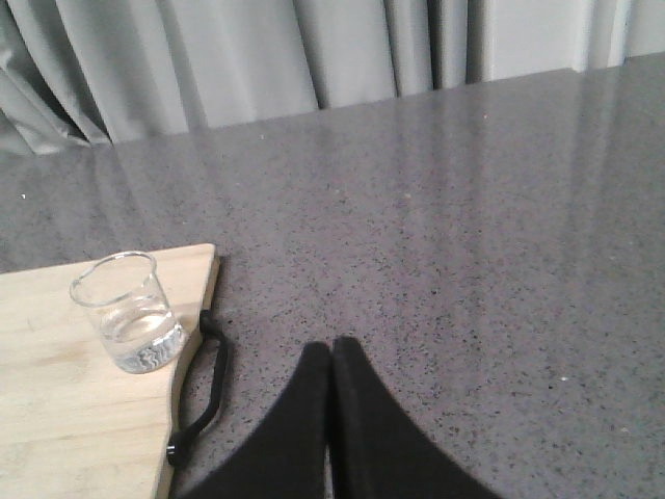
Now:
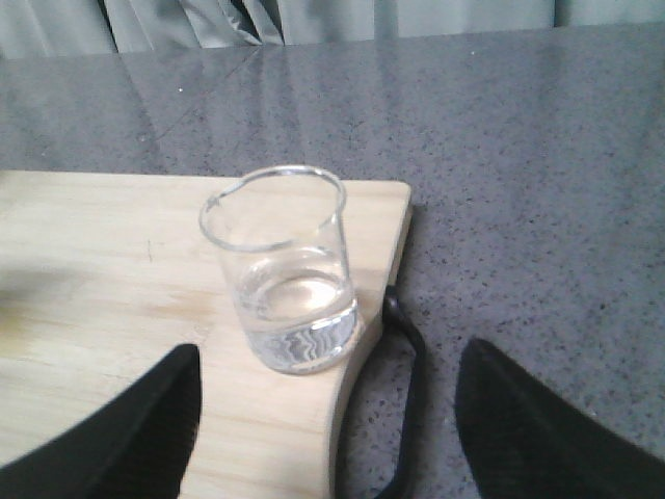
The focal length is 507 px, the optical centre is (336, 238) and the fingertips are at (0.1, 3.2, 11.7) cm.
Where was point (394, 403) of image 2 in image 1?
[211, 375]
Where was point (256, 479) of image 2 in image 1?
[130, 427]
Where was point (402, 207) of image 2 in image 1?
[209, 260]
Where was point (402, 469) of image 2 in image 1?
[213, 403]
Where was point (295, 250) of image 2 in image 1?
[132, 300]
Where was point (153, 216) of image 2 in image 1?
[26, 301]
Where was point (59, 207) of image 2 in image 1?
out of view
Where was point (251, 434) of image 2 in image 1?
[124, 408]
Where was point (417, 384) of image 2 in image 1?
[221, 360]
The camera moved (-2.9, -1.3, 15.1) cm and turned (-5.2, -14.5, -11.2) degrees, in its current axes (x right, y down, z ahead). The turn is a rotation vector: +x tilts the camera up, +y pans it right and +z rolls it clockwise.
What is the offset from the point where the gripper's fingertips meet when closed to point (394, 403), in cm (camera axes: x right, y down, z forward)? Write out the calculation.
In image 1: (211, 375)
Lens distortion: small
Without the rotation = (211, 375) rotated by (5.2, 14.5, 11.2) degrees = (324, 310)
Parallax in y = 310 - 403 = -93 px
Pixels from centre = 310 - 238 = 72 px
Depth = (focal length · move down - pixels from centre · move ahead) / parallax = (507 · (-1.3) - 72 · 15.1) / (-93) = (-659.1 - 1087.2) / (-93) = -1746.3 / (-93) = 18.8 cm
Right of the camera = (x - centre x) · depth / focal length = (394 - 336) · 18.8 / 507 = 2.2 cm
Down from the camera = (y - centre y) · depth / focal length = (403 - 238) · 18.8 / 507 = 6.1 cm
From the fingertips = (right, down, depth) - fingertips = (2.2, 6.1, 18.8) - (0.1, 3.2, 11.7) = (2.1, 2.9, 7.1) cm
Between the fingers? no
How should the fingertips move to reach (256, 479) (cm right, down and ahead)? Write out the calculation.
In image 1: (130, 427)
Lens distortion: small
Without the rotation = (130, 427) rotated by (5.2, 14.5, 11.2) degrees = (246, 338)
Parallax in y = 338 - 479 = -141 px
Pixels from centre = 338 - 238 = 100 px
Depth = (focal length · move down - pixels from centre · move ahead) / parallax = (507 · (-1.3) - 100 · 15.1) / (-141) = (-659.1 - 1510) / (-141) = -2169.1 / (-141) = 15.4 cm
Right of the camera = (x - centre x) · depth / focal length = (256 - 336) · 15.4 / 507 = -2.4 cm
Down from the camera = (y - centre y) · depth / focal length = (479 - 238) · 15.4 / 507 = 7.3 cm
From the fingertips = (right, down, depth) - fingertips = (-2.4, 7.3, 15.4) - (0.1, 3.2, 11.7) = (-2.5, 4.1, 3.7) cm
Between the fingers? no
